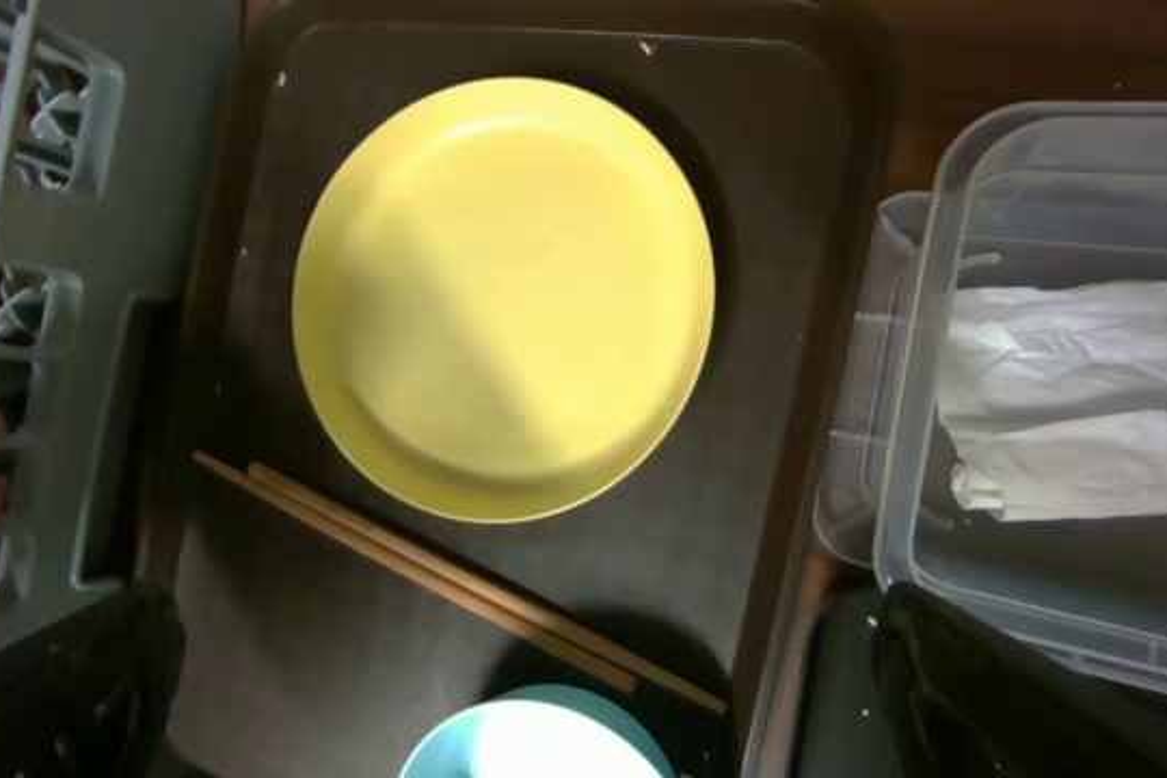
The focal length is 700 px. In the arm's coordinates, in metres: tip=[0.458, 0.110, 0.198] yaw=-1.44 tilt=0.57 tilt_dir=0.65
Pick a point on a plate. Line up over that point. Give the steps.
Plate: pixel (504, 305)
Spot straight below the gripper: (668, 499)
Error right in the image ~ -0.070 m
Error up in the image ~ 0.082 m
Image right, in the arm's axes = (cos(yaw), sin(yaw)) = (cos(-1.44), sin(-1.44)) = (0.130, -0.991)
Image up, in the arm's axes = (-sin(yaw), cos(yaw)) = (0.991, 0.130)
Move = error right * image right + error up * image up = -0.070 * (0.130, -0.991) + 0.082 * (0.991, 0.130) = (0.072, 0.080) m
Goal = tip + move = (0.458, 0.110) + (0.072, 0.080) = (0.530, 0.190) m
Length of the move = sqrt(0.072**2 + 0.080**2) = 0.108 m
Lined up before moving (within 0.02 m)? 0.108 >= 0.02, so no
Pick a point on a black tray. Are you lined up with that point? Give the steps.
Black tray: pixel (753, 83)
Spot straight below the gripper: (668, 499)
Error right in the image ~ 0.035 m
Error up in the image ~ 0.169 m
Image right, in the arm's axes = (cos(yaw), sin(yaw)) = (cos(-1.44), sin(-1.44)) = (0.130, -0.991)
Image up, in the arm's axes = (-sin(yaw), cos(yaw)) = (0.991, 0.130)
Move = error right * image right + error up * image up = 0.035 * (0.130, -0.991) + 0.169 * (0.991, 0.130) = (0.172, -0.013) m
Goal = tip + move = (0.458, 0.110) + (0.172, -0.013) = (0.630, 0.097) m
Length of the move = sqrt(0.172**2 + (-0.013)**2) = 0.172 m
Lined up (within 0.02 m)? 0.172 >= 0.02, so no
